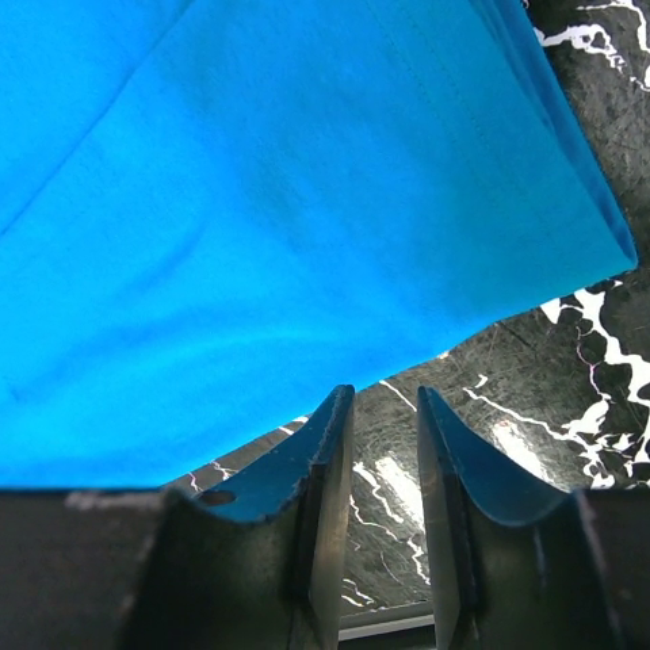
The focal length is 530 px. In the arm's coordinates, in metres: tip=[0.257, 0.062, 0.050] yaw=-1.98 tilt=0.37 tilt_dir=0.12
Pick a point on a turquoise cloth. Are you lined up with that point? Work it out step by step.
Turquoise cloth: pixel (229, 209)
Where the gripper would land: (406, 329)
Error right in the picture ≈ -0.057 m
Error up in the picture ≈ 0.040 m
Picture right, in the arm's axes = (cos(yaw), sin(yaw)) = (cos(-1.98), sin(-1.98)) = (-0.398, -0.917)
Picture up, in the arm's axes = (-sin(yaw), cos(yaw)) = (0.917, -0.398)
Move = error right · picture right + error up · picture up = -0.057 · (-0.398, -0.917) + 0.040 · (0.917, -0.398) = (0.059, 0.036) m
New position = tip + move = (0.257, 0.062) + (0.059, 0.036) = (0.316, 0.098) m
Distance to move = √(0.059² + 0.036²) = 0.069 m
Lined up (within 0.02 m)? 0.069 ≥ 0.02, so no
